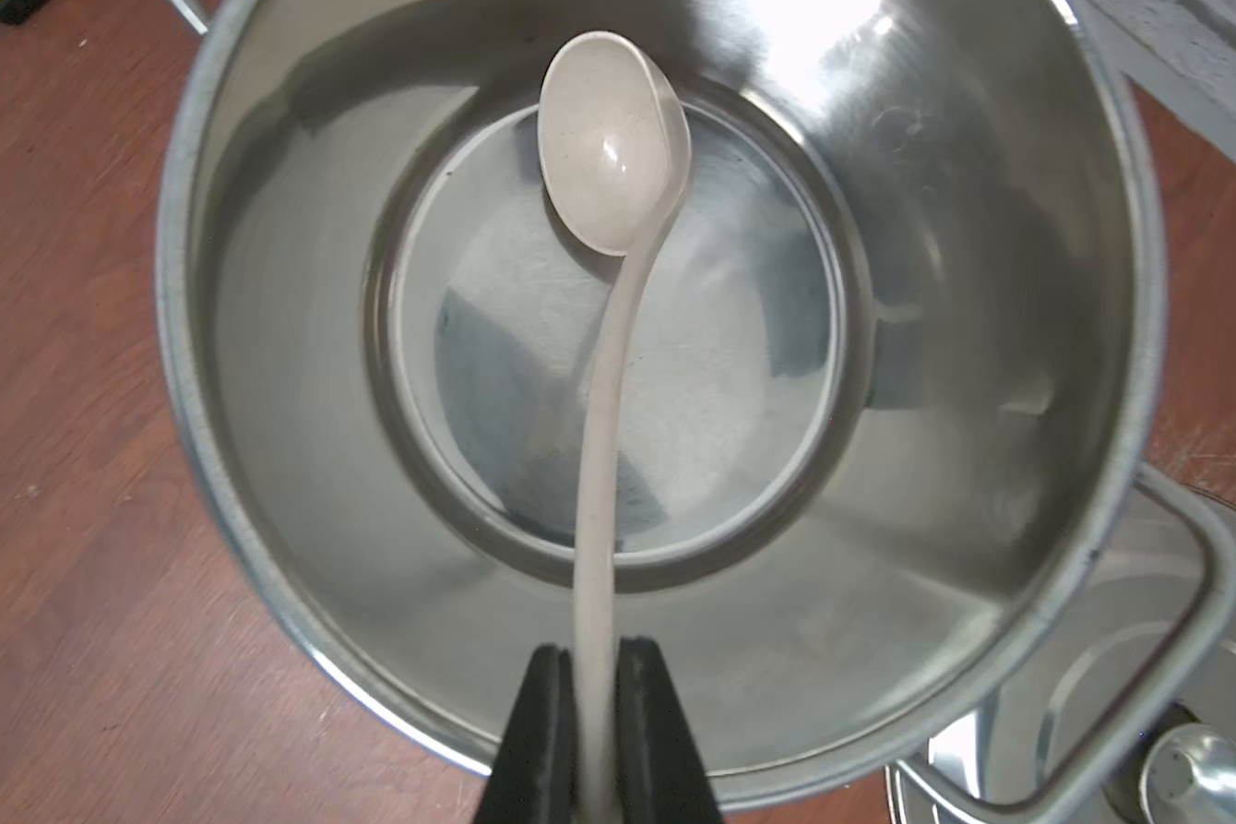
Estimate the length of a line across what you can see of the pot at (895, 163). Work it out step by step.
Actual span ≈ 25.8 cm
Edge pixels: (158, 296), (1163, 296)
Span in pixels = 1163 - 158 = 1005 px
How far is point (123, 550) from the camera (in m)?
0.304
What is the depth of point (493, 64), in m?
0.296
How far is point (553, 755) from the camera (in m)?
0.073
